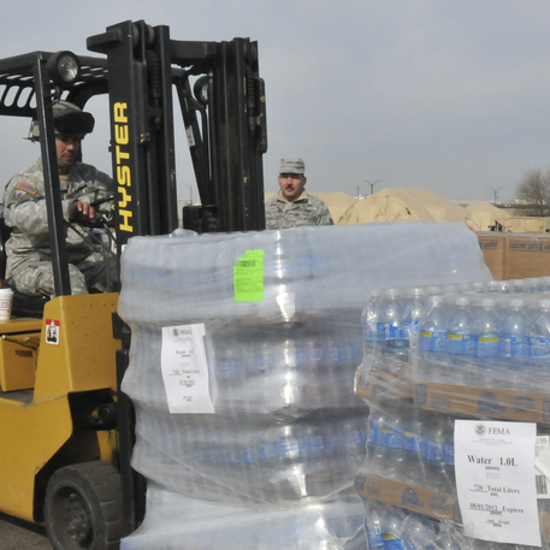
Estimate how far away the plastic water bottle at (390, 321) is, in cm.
353.5
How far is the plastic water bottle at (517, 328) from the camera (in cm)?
310.7
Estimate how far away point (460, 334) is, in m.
3.242
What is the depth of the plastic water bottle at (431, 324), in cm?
333.2
